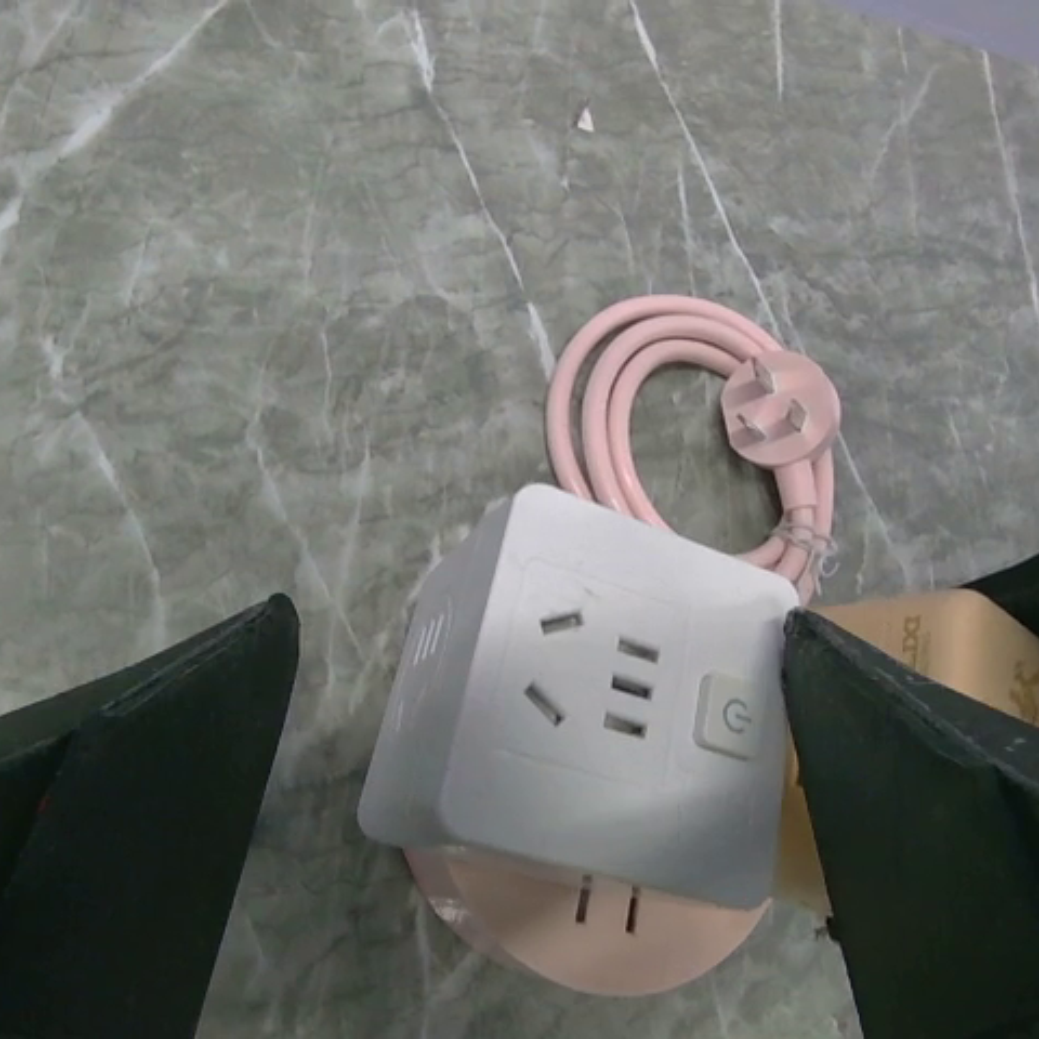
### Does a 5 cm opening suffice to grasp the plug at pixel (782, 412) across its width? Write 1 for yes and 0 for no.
1

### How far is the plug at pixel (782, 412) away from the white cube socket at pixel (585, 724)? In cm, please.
16.0 cm

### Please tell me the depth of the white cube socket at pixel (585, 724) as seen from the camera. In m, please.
0.133 m

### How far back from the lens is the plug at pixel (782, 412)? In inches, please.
10.4 in

